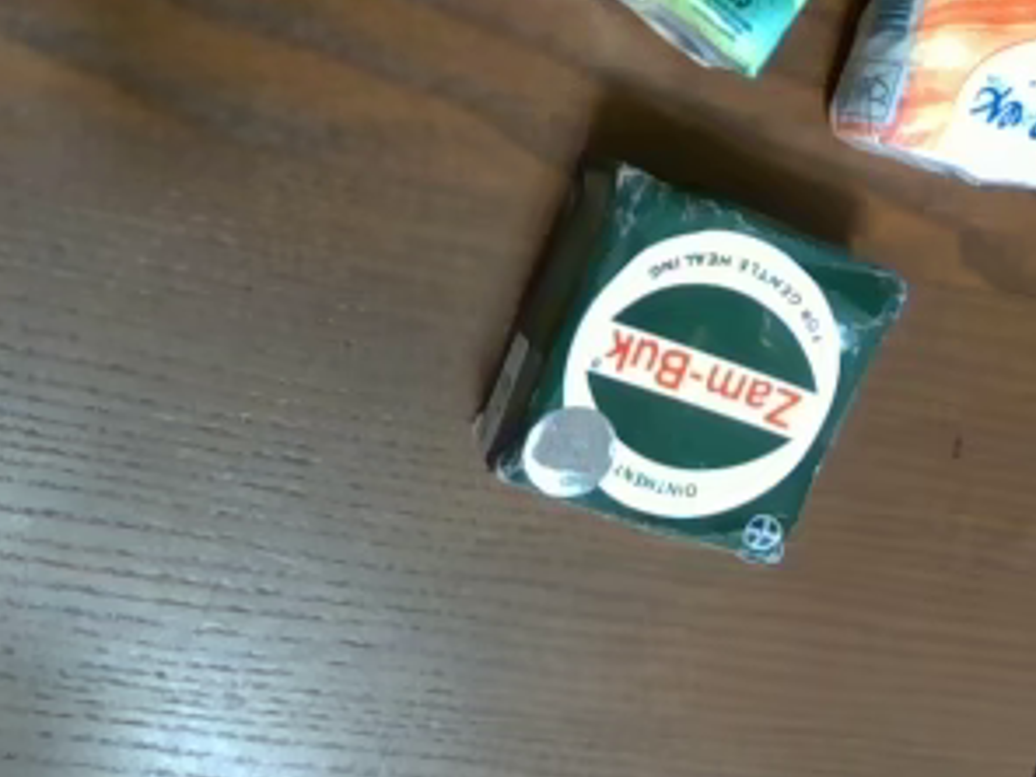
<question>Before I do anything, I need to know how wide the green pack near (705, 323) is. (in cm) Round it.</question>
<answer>6</answer>
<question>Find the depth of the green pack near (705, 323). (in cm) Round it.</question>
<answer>21</answer>
